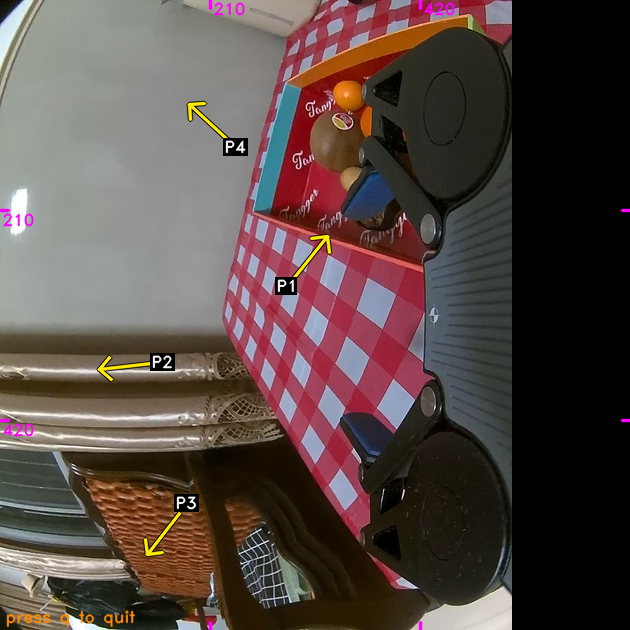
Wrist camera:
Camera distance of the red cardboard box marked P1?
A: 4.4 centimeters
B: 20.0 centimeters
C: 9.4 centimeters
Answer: B
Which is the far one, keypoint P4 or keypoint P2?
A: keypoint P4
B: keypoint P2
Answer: B
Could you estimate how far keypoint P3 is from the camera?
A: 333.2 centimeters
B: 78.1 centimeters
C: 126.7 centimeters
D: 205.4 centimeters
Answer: B
